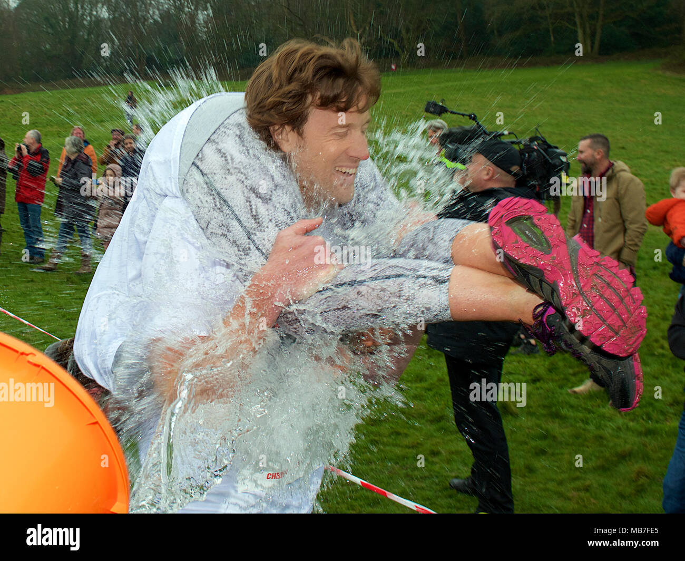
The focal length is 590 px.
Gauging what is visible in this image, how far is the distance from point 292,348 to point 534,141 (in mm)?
2841

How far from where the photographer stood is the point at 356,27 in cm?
380

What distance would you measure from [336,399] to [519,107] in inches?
771

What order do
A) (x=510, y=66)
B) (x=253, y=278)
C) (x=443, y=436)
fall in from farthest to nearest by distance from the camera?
(x=510, y=66) → (x=443, y=436) → (x=253, y=278)

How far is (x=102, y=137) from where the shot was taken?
31.5ft

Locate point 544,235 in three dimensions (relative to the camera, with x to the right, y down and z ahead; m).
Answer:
(0.73, -0.16, 2.11)

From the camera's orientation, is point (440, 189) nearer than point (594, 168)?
Yes

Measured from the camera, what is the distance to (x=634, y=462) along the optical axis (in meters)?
4.05

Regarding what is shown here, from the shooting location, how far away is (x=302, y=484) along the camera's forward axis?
247 centimetres

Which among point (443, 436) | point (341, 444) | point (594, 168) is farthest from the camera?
point (594, 168)

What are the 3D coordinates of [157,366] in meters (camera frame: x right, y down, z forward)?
(-0.62, 0.29, 1.97)

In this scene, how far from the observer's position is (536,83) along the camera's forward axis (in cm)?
2059

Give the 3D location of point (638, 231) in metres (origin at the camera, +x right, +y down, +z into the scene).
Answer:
(2.77, -0.46, 5.48)

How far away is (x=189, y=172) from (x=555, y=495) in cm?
307

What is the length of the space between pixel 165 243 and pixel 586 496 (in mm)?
3126

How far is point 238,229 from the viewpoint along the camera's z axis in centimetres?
206

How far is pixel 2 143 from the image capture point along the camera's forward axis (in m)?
7.68

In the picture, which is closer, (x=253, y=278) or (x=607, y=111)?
(x=253, y=278)

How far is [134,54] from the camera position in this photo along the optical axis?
347 centimetres

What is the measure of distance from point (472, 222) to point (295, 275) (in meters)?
0.94

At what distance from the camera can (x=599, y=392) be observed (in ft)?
16.6

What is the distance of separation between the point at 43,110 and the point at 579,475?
11.7 metres

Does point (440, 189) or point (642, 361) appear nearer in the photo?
point (440, 189)
